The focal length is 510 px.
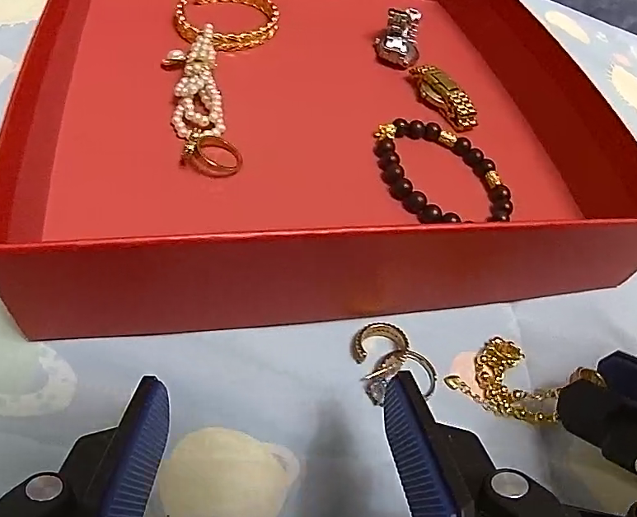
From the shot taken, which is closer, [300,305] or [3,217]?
[3,217]

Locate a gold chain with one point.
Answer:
(502, 386)

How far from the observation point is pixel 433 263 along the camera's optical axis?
0.149 metres

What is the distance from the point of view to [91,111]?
198 mm

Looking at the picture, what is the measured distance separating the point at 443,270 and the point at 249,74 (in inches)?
5.52

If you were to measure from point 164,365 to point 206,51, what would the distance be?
5.58 inches

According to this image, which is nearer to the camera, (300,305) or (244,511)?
(244,511)

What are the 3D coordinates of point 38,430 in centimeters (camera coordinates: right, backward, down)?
(-8.0, -12.5, 5.0)

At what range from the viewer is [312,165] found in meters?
0.206

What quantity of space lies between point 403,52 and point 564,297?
0.150 m

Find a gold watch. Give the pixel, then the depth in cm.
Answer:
(443, 96), 23.9 cm

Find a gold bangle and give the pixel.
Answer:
(229, 18)

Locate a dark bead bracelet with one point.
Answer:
(441, 174)

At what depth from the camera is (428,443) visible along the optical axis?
0.301ft

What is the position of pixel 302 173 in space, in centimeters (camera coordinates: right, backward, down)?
(-0.6, -20.2, -3.4)

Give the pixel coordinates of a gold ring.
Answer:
(215,157)

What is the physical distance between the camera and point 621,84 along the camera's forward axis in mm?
335

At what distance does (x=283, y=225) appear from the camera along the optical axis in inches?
7.30

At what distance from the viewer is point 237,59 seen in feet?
0.781

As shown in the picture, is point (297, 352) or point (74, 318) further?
point (297, 352)

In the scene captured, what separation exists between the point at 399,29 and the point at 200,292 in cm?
20.7

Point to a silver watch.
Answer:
[397,35]

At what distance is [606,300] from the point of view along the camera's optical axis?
199mm
